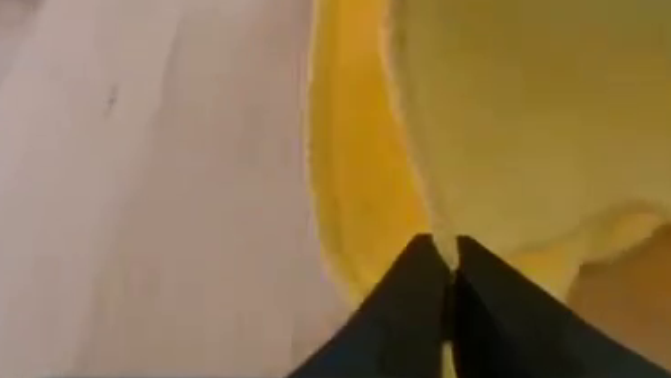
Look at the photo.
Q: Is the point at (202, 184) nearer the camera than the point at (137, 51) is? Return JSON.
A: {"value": true}
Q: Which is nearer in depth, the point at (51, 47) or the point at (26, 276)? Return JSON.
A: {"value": "point at (26, 276)"}
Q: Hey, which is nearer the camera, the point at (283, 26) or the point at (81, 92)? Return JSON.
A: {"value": "point at (81, 92)"}
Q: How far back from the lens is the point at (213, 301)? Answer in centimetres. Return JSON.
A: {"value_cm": 15.1}
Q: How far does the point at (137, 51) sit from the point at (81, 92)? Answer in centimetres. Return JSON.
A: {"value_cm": 2.6}
